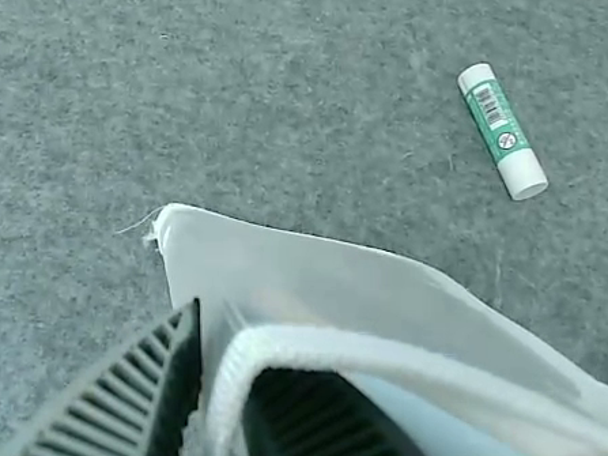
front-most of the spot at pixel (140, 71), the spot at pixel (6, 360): the spot at pixel (6, 360)
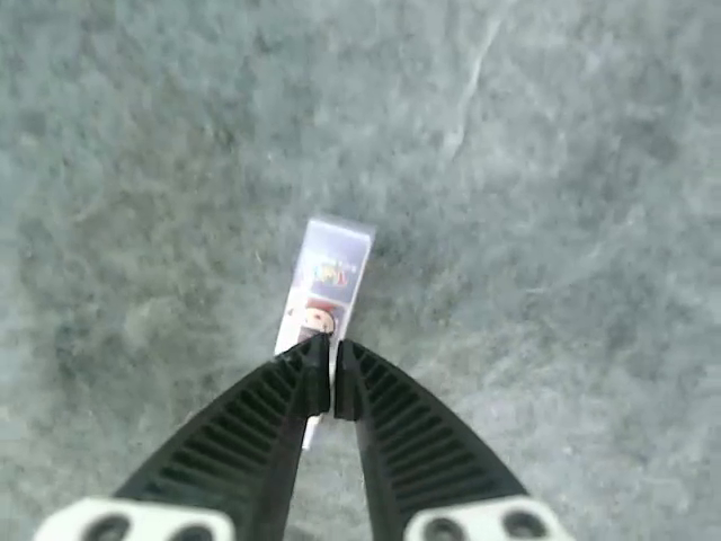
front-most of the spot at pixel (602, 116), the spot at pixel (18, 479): the spot at pixel (602, 116)
